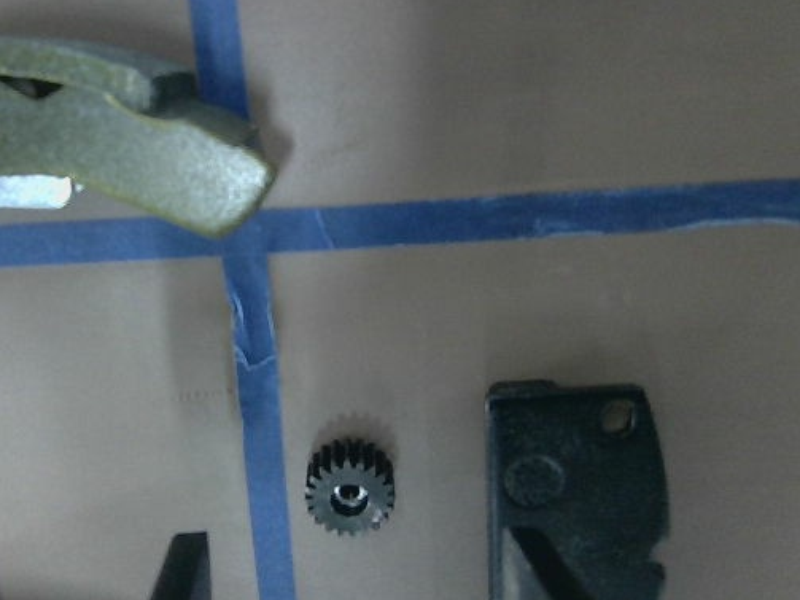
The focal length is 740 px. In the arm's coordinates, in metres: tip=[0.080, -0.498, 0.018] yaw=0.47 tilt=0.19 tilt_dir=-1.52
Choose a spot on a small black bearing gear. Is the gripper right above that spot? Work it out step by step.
Small black bearing gear: at (350, 486)
Going straight down, the gripper lands at: (354, 522)
Gap right in the picture ≈ -0.001 m
Gap up in the picture ≈ 0.007 m
Picture right, in the arm's axes = (cos(yaw), sin(yaw)) = (cos(0.47), sin(0.47)) = (0.892, 0.453)
Picture up, in the arm's axes = (-sin(yaw), cos(yaw)) = (-0.453, 0.892)
Move = gap right × picture right + gap up × picture up = -0.001 × (0.892, 0.453) + 0.007 × (-0.453, 0.892) = (-0.004, 0.006) m
New position = tip + move = (0.080, -0.498) + (-0.004, 0.006) = (0.076, -0.492) m
Length of the move = √((-0.004)² + 0.006²) = 0.007 m
Lined up (within 0.02 m)? 0.007 < 0.02, so yes
